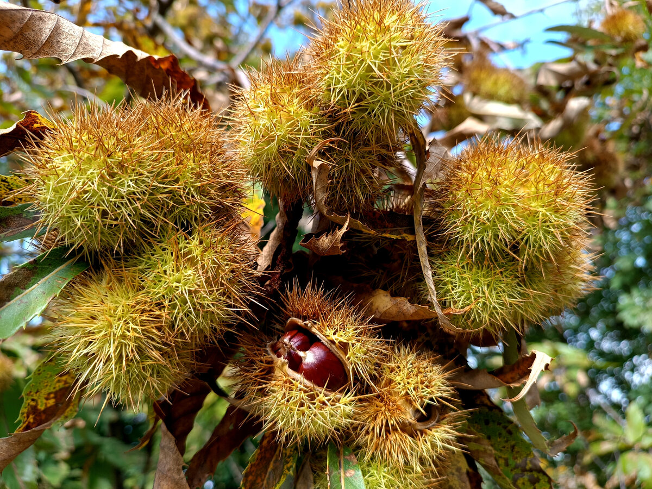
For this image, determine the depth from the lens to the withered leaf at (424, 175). 12.1 inches.
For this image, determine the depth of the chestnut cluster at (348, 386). 11.4 inches.
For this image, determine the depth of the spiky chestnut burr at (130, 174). 10.5 inches.
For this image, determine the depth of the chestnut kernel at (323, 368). 11.2 inches.
